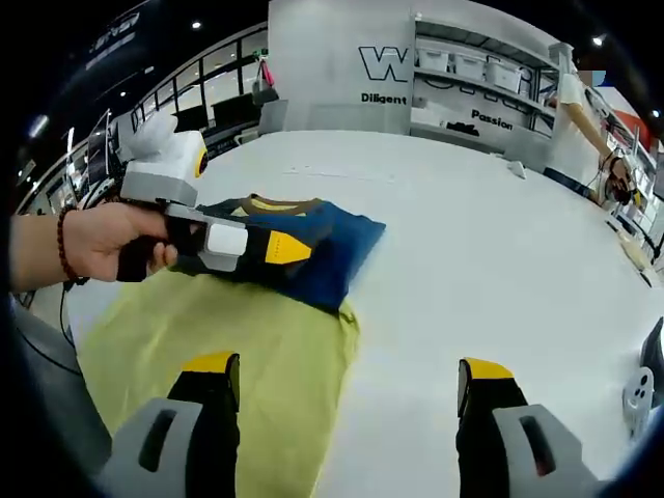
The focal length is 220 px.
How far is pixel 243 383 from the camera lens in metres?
0.141

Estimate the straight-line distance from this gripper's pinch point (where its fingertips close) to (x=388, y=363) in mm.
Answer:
46

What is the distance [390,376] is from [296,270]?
0.140 meters

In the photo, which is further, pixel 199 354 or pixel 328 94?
pixel 328 94

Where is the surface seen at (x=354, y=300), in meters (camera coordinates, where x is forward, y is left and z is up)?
(0.204, -0.009, -0.039)

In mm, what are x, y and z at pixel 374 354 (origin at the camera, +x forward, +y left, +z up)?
(163, -23, -76)

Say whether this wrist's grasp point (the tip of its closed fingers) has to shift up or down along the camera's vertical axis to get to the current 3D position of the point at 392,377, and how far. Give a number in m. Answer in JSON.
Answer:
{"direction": "down", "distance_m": 0.035}

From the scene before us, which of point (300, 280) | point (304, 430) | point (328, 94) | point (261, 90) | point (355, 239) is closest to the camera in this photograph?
point (304, 430)

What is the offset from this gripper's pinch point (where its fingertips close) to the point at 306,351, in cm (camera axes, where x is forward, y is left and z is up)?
(3.8, 4.2, -2.0)

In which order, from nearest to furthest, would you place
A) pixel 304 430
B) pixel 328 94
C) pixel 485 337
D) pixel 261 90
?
pixel 304 430 < pixel 485 337 < pixel 261 90 < pixel 328 94

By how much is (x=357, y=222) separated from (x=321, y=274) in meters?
0.103

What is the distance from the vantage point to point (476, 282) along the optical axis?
0.215 m

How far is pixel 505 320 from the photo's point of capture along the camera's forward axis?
0.175 metres

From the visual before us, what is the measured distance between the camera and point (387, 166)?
48.9cm

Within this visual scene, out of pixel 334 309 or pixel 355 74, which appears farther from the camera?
pixel 355 74

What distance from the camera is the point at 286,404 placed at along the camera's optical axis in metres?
0.132

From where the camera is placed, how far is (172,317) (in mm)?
179

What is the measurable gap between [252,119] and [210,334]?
2801mm

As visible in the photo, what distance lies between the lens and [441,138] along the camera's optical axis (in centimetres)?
156.9

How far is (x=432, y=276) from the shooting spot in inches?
8.83

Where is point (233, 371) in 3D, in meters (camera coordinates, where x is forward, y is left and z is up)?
(0.085, 0.053, -0.054)

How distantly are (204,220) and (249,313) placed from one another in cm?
10.0

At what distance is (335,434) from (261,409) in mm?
57

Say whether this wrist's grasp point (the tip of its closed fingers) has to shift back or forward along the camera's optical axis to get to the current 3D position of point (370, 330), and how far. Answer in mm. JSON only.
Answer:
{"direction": "forward", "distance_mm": 52}

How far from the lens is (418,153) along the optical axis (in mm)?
607

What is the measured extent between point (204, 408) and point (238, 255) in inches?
4.49

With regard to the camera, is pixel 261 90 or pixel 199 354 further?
pixel 261 90
